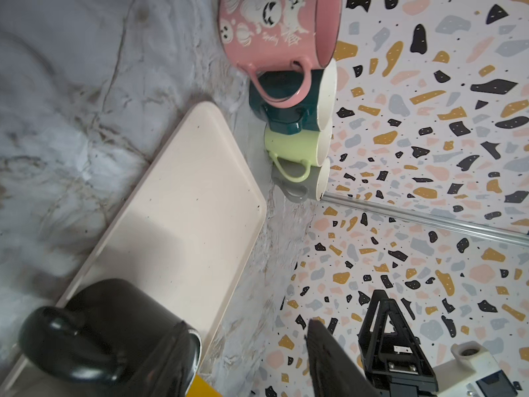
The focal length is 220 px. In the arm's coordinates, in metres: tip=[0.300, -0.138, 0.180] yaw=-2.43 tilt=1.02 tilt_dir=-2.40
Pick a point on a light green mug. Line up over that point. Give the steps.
Light green mug: at (304, 148)
Where the gripper would land: (61, 227)
Offset right in the image: about 0.307 m
Offset up in the image: about 0.015 m
Image right, in the arm's axes = (cos(yaw), sin(yaw)) = (cos(-2.43), sin(-2.43)) = (-0.757, -0.653)
Image up, in the arm's axes = (-sin(yaw), cos(yaw)) = (0.653, -0.757)
Move = offset right * image right + offset up * image up = 0.307 * (-0.757, -0.653) + 0.015 * (0.653, -0.757) = (-0.223, -0.212) m
Goal = tip + move = (0.300, -0.138) + (-0.223, -0.212) = (0.077, -0.350) m
Length of the move = sqrt((-0.223)^2 + (-0.212)^2) = 0.308 m
Lined up before the move (within 0.02 m)? 0.308 >= 0.02, so no
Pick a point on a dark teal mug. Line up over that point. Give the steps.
Dark teal mug: at (308, 114)
Where the gripper would land: (61, 227)
Offset right in the image: about 0.252 m
Offset up in the image: about 0.066 m
Image right, in the arm's axes = (cos(yaw), sin(yaw)) = (cos(-2.43), sin(-2.43)) = (-0.757, -0.653)
Image up, in the arm's axes = (-sin(yaw), cos(yaw)) = (0.653, -0.757)
Move = offset right * image right + offset up * image up = 0.252 * (-0.757, -0.653) + 0.066 * (0.653, -0.757) = (-0.148, -0.215) m
Goal = tip + move = (0.300, -0.138) + (-0.148, -0.215) = (0.152, -0.353) m
Length of the move = sqrt((-0.148)^2 + (-0.215)^2) = 0.261 m
Lined up before the move (within 0.02 m)? 0.261 >= 0.02, so no
